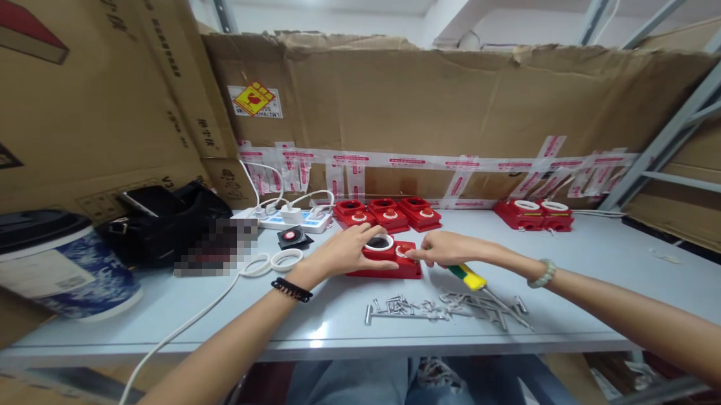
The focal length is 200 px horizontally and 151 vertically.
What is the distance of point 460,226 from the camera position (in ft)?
1.62

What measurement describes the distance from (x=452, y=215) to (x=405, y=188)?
0.17 metres

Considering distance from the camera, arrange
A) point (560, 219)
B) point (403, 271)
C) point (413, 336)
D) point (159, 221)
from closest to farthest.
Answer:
point (413, 336), point (403, 271), point (159, 221), point (560, 219)

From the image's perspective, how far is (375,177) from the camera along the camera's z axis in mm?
510

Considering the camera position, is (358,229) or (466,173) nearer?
(358,229)

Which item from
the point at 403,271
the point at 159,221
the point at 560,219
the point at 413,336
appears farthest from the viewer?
the point at 560,219

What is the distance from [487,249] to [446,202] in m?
0.36

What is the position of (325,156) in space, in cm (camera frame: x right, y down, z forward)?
(-8.2, -14.5, 49.2)

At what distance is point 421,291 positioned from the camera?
314mm

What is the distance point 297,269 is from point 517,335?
30.4 cm

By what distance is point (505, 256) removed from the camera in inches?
8.39

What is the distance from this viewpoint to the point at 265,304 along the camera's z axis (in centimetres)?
25.3

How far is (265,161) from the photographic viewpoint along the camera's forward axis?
53.1 cm

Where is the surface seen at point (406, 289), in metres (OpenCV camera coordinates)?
(0.073, 0.180, 0.318)

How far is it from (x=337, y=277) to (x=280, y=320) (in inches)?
4.42

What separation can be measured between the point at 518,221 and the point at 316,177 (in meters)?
0.53

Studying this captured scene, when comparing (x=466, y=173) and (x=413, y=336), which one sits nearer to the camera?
(x=413, y=336)

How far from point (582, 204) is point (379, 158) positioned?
0.65m

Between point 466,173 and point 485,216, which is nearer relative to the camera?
point 466,173

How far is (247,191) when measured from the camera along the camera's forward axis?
1.893 ft

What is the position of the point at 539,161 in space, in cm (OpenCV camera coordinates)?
(43.6, -13.2, 44.8)

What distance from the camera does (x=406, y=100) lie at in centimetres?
38.9

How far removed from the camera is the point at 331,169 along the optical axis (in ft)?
1.67
